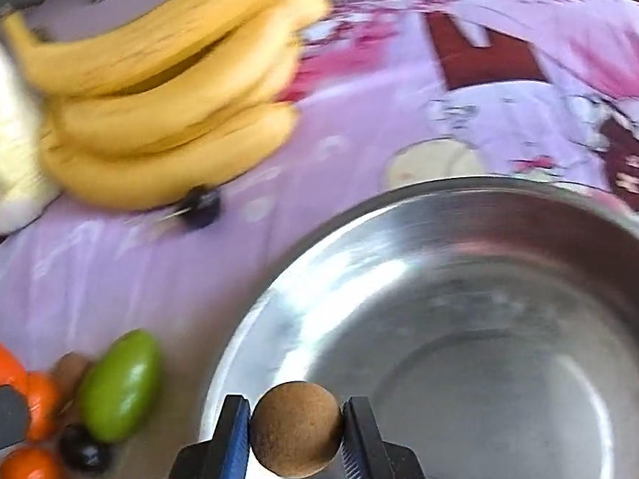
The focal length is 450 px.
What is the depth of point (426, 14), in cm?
30.6
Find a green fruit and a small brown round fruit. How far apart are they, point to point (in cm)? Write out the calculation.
Green fruit: pixel (114, 396), depth: about 18.4 cm
Small brown round fruit: pixel (296, 422), depth: about 10.8 cm
Gap in the image plane: about 8.1 cm
Depth gap = 18.4 - 10.8 = 7.6 cm
Straight-line distance = sqrt(gap in the image plane^2 + depth gap^2) = sqrt(8.1^2 + 7.6^2) = 11.1 cm
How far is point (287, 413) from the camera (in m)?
0.11
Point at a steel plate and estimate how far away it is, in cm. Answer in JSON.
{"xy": [551, 363], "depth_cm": 17.0}
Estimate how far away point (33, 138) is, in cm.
24.6
